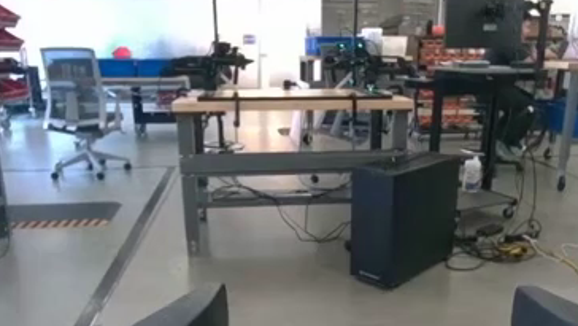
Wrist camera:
<question>Guess how far the surface at (123,301) is from the lens.
[1] 3.9 metres
[2] 7.3 metres
[3] 2.1 metres</question>
<answer>[3]</answer>
<question>How much distance separates the camera from the surface at (332,10)?
[1] 3.7 metres
[2] 0.4 metres
[3] 1.8 metres
[4] 0.8 metres</question>
<answer>[1]</answer>
<question>The surface at (245,298) or the surface at (512,10), farther from camera?
[1] the surface at (512,10)
[2] the surface at (245,298)</question>
<answer>[1]</answer>
<question>Measure the straight-line distance from the surface at (459,275) to the surface at (332,10).
[1] 1.3 metres
[2] 2.2 metres
[3] 0.7 metres
[4] 3.9 metres</question>
<answer>[2]</answer>
<question>the depth at the surface at (289,293)?
[1] 2.1 metres
[2] 0.8 metres
[3] 3.5 metres
[4] 1.3 metres</question>
<answer>[1]</answer>
<question>Say how far the surface at (420,272) is from the surface at (123,301).
[1] 1.3 metres
[2] 0.6 metres</question>
<answer>[1]</answer>
<question>How much is the distance from the surface at (512,10) to the surface at (245,298)?
[1] 1.5 metres
[2] 2.3 metres</question>
<answer>[2]</answer>
